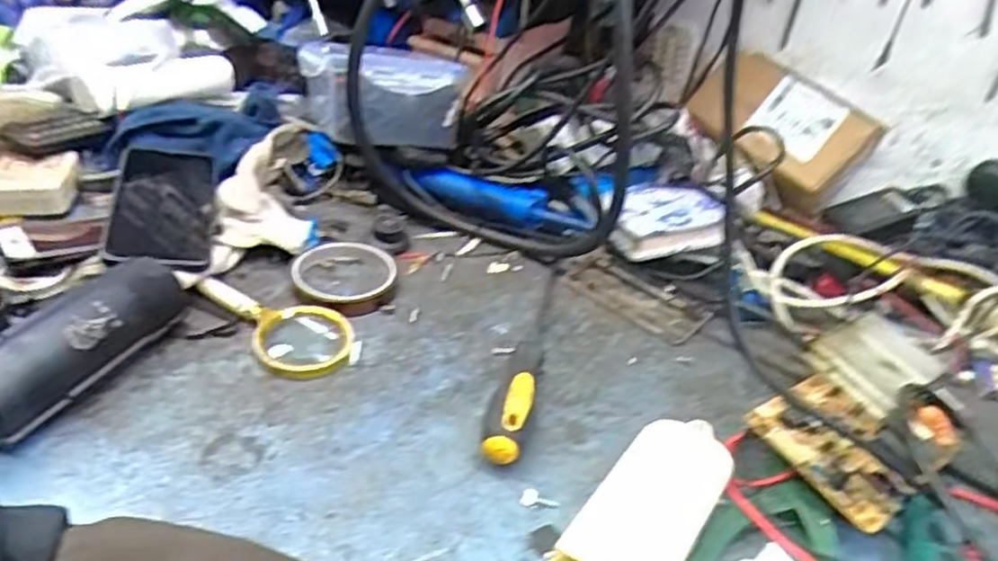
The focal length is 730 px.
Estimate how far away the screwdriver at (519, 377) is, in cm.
55.3
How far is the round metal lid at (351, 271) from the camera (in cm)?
61.9
